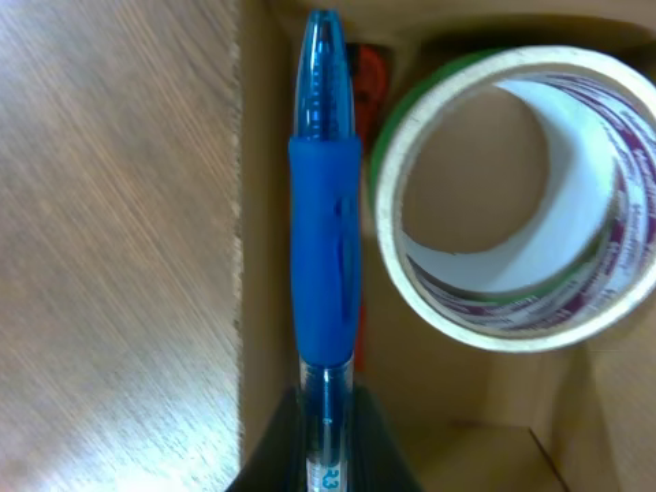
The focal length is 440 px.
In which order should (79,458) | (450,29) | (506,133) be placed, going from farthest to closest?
(79,458) > (506,133) > (450,29)

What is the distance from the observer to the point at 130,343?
0.758 feet

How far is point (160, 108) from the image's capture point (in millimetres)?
199

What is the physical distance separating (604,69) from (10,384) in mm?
308

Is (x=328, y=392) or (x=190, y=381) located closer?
(x=328, y=392)

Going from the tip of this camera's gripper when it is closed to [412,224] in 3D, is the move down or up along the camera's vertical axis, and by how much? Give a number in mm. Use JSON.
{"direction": "up", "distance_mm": 44}

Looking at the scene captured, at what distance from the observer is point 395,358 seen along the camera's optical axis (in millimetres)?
226

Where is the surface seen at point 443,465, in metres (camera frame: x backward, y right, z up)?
(-0.216, 0.057, -0.107)

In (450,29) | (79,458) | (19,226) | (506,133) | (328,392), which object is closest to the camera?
(328,392)

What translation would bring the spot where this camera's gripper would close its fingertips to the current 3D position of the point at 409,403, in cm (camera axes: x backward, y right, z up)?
(-13.8, 4.3, -4.8)

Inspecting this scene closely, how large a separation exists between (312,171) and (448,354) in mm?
175

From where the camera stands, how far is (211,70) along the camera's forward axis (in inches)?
7.62

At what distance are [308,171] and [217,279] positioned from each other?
0.15 m

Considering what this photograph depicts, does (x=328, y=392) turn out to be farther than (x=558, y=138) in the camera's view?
No

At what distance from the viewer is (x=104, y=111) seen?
0.20m

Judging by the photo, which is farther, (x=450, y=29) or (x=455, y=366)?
(x=455, y=366)

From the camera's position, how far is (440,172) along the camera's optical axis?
20.1cm

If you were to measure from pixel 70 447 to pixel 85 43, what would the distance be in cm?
21.5

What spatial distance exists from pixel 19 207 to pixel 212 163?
0.10 meters

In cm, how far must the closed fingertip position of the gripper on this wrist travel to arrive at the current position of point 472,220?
13.8

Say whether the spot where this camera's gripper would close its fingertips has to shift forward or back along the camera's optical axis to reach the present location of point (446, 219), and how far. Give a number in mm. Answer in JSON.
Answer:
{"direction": "forward", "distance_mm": 112}

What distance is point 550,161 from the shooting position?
198mm

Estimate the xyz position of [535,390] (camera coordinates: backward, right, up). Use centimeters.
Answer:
(-22.8, 10.7, -7.5)

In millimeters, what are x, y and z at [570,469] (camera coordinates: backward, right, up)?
(-210, 116, -107)

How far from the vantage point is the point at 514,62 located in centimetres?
13.1

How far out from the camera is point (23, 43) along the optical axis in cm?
19.4

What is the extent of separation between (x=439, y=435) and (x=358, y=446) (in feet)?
0.61
